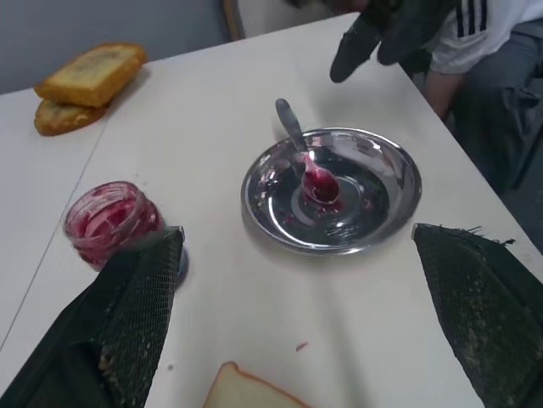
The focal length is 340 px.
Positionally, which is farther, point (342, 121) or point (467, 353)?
point (342, 121)

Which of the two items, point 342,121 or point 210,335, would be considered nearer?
point 210,335

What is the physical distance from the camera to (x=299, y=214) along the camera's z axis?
0.892 ft

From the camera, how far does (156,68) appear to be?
543mm

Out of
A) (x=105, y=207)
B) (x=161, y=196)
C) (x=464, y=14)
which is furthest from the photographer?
(x=464, y=14)

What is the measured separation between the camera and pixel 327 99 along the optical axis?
1.230 ft

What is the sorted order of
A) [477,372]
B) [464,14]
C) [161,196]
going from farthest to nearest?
[464,14] > [161,196] > [477,372]

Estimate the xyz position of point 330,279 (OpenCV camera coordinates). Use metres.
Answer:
(0.042, 0.050, 0.233)

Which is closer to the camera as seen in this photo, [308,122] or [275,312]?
[275,312]

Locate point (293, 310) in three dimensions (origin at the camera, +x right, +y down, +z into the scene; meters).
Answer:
(0.016, 0.068, 0.223)

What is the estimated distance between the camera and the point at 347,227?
25.6 cm

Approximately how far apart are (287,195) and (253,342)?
122 millimetres

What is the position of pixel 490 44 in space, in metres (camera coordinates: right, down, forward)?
(0.527, -0.390, 0.787)

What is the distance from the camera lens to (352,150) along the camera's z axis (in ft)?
0.95

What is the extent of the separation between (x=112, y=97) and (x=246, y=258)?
1.281ft

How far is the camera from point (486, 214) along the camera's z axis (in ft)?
0.80

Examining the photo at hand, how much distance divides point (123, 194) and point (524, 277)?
21.6 centimetres

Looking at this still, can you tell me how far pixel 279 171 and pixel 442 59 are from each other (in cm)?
76.2

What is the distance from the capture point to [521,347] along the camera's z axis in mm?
61

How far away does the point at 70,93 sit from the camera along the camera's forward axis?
444 mm

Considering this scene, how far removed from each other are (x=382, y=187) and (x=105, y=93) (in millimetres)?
383

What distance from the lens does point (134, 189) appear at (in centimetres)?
21.9
